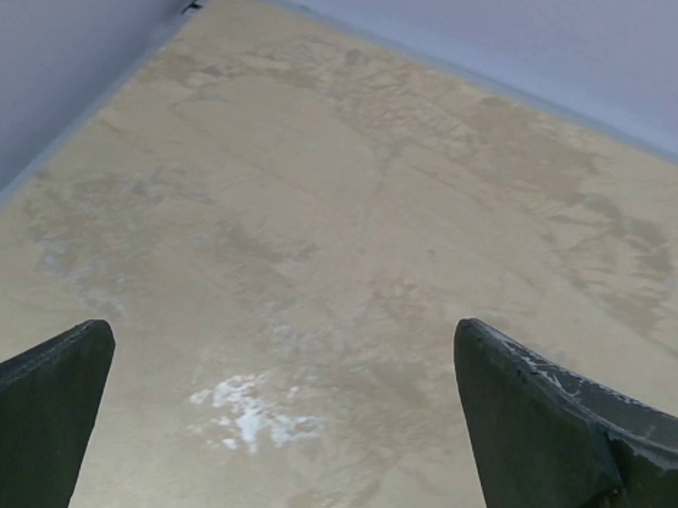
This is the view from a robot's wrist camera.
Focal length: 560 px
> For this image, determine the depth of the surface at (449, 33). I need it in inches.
20.4
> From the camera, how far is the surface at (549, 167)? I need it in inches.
18.2
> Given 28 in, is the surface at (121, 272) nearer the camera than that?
yep
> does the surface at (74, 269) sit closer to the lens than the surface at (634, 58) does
yep
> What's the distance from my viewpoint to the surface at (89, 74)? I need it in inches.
18.3
